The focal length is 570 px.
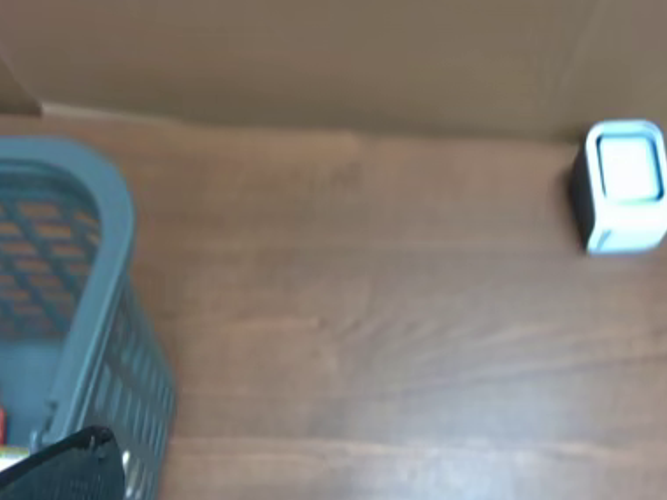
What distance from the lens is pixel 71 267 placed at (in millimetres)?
438

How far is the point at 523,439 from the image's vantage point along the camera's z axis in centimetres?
52.2

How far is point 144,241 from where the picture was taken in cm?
64.8

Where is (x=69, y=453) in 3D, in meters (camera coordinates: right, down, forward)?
(-0.037, 0.029, 0.085)

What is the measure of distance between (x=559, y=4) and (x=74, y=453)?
0.59 metres

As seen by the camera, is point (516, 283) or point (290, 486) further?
point (516, 283)

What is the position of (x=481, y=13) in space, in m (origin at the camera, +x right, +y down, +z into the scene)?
(0.152, -0.242, 0.568)

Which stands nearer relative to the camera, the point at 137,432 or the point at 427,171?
the point at 137,432

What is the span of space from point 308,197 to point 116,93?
0.28m

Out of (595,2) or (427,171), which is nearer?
(595,2)

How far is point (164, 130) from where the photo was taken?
0.73 metres

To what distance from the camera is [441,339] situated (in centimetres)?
57.7

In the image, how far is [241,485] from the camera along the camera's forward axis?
51.7 centimetres

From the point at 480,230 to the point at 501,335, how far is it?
13.0 cm

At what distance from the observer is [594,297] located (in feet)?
1.95

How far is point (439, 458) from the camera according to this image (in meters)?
0.52

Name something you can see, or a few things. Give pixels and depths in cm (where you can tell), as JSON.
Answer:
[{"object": "grey mesh basket", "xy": [109, 246]}, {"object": "scanner", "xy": [623, 188], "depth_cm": 57.6}]

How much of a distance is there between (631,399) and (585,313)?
9.9cm
